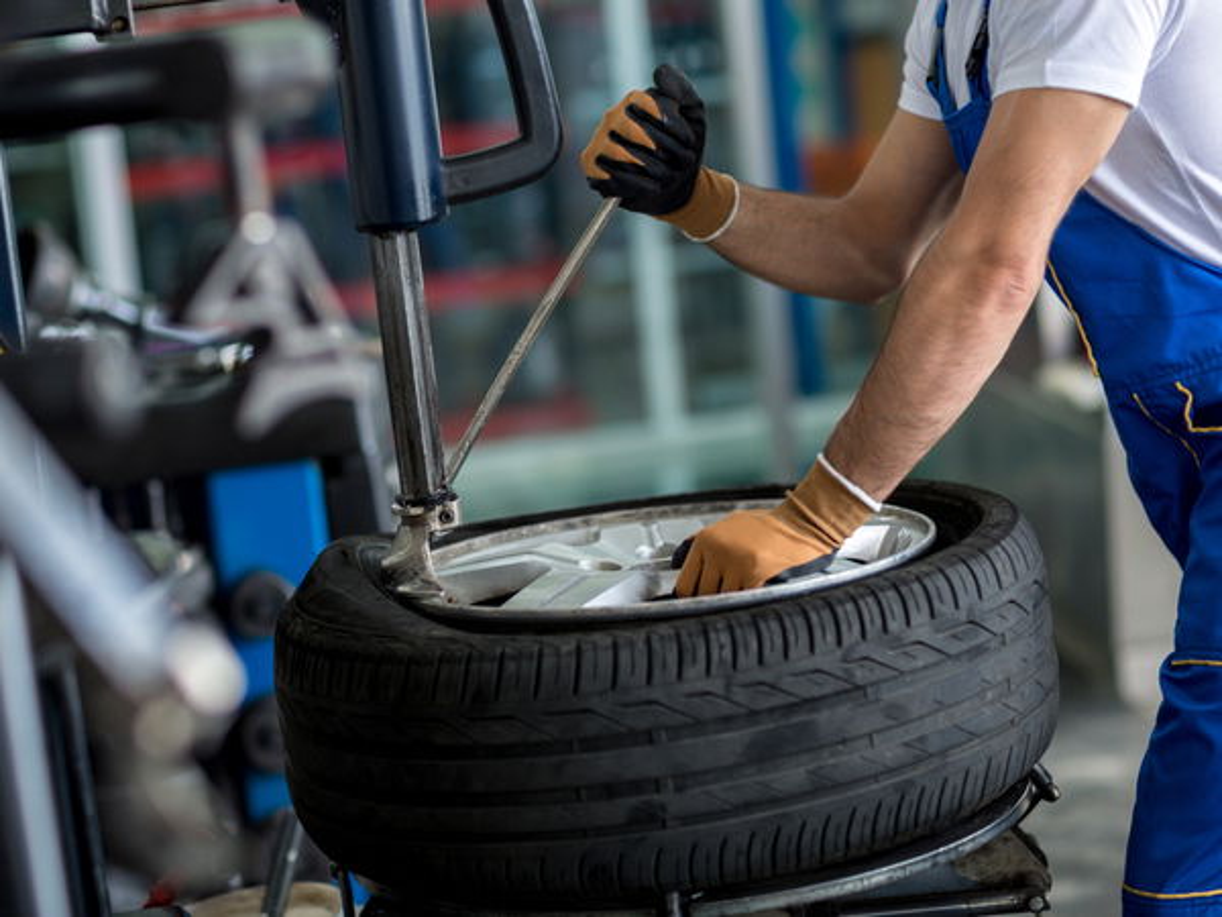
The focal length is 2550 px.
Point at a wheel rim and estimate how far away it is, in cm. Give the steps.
Pixel: (634, 565)
Edge pixels: (442, 581), (931, 541)
Size in the image = sqrt((931 - 442)**2 + (581 - 541)**2) = 491 px
Actual size ~ 42.7 cm
Depth = focal length * actual size / size in the image = 2550 * 42.7 / 491 = 221.8 cm
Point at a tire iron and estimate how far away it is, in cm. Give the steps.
Pixel: (530, 335)
Edge pixels: (447, 483), (614, 198)
Size in the image = sqrt((614 - 447)**2 + (483 - 198)**2) = 330 px
Actual size ~ 28.2 cm
Depth = focal length * actual size / size in the image = 2550 * 28.2 / 330 = 217.9 cm
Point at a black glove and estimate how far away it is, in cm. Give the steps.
Pixel: (650, 147)
Edge pixels: (624, 206), (683, 74)
Size in the image = sqrt((683 - 624)**2 + (206 - 74)**2) = 145 px
Actual size ~ 14.1 cm
Depth = focal length * actual size / size in the image = 2550 * 14.1 / 145 = 248.0 cm
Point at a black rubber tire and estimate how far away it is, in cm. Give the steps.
Pixel: (667, 724)
Edge pixels: (288, 767), (1051, 675)
Size in the image = sqrt((1051 - 288)**2 + (767 - 675)**2) = 769 px
Actual size ~ 56.2 cm
Depth = focal length * actual size / size in the image = 2550 * 56.2 / 769 = 186.4 cm
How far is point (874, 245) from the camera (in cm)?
265.3
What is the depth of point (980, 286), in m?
2.09
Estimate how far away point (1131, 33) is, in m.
2.11
